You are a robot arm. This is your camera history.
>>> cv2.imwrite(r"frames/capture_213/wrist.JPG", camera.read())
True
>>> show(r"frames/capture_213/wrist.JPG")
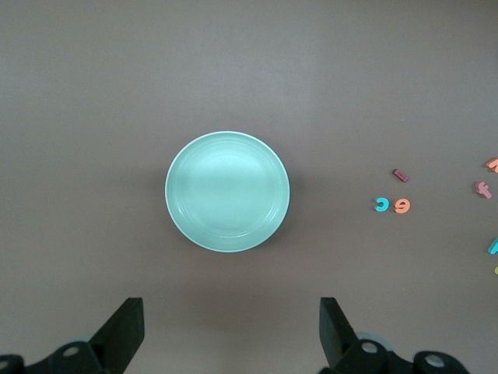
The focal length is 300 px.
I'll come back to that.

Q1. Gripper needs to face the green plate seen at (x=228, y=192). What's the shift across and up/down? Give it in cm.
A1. left 2.8; up 3.0

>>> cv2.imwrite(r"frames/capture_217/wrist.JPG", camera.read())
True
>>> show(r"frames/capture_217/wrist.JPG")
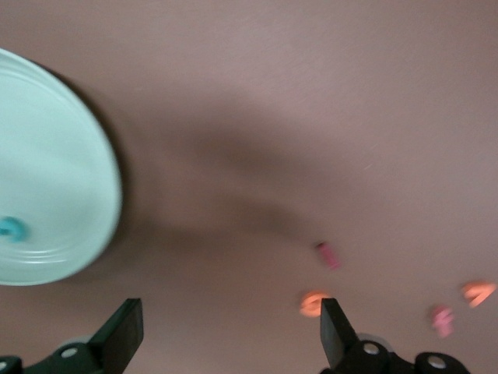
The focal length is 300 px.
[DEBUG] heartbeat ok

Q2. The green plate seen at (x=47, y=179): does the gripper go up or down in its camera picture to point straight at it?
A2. up

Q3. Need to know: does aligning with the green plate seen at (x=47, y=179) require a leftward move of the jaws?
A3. yes

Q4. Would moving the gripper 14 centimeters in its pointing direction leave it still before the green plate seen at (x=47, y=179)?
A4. no

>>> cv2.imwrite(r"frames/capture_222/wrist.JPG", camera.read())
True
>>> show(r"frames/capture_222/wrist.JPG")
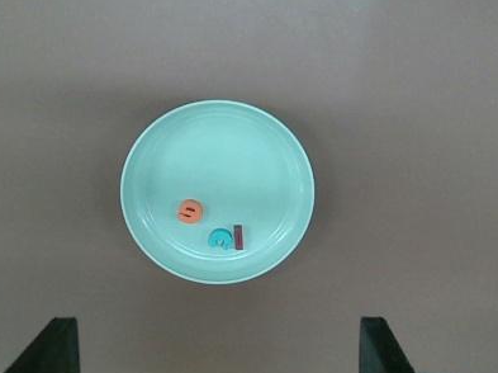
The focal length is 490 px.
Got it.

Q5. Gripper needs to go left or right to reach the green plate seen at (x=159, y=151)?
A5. left

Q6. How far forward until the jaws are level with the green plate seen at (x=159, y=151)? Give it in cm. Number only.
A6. 34.8

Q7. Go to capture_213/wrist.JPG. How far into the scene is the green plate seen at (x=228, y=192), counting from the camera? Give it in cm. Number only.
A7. 50.2

